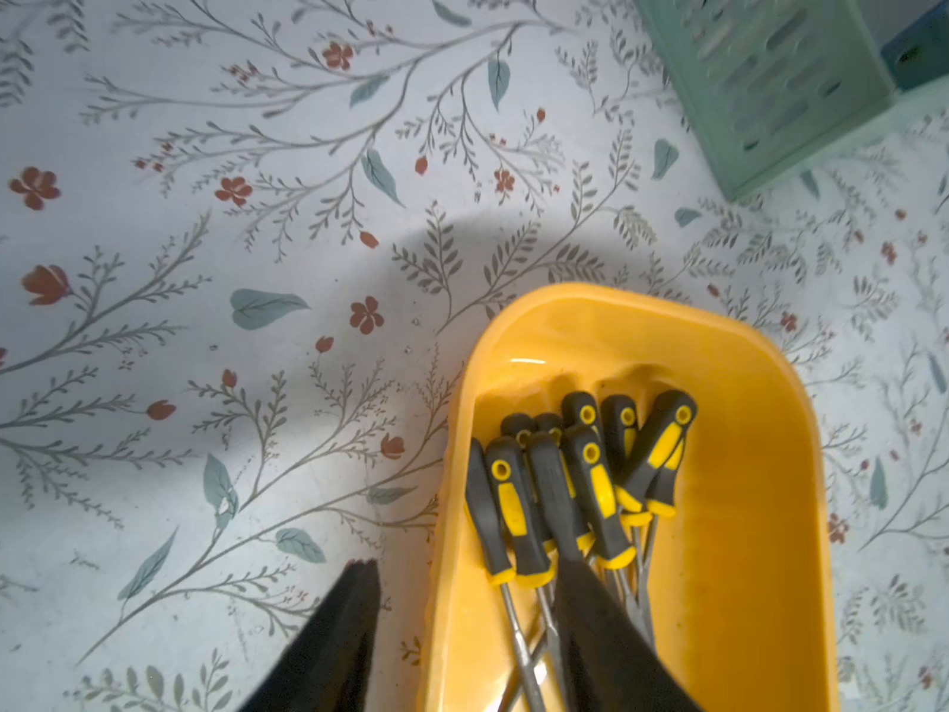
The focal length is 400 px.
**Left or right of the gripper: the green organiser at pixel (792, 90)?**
Right for the green organiser.

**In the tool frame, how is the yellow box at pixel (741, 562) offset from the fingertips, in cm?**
Go 13.6 centimetres right, 8.3 centimetres down and 6.8 centimetres forward.

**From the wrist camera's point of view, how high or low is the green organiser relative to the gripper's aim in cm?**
Roughly 11.1 centimetres up.

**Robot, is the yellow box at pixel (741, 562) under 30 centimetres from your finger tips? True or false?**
true

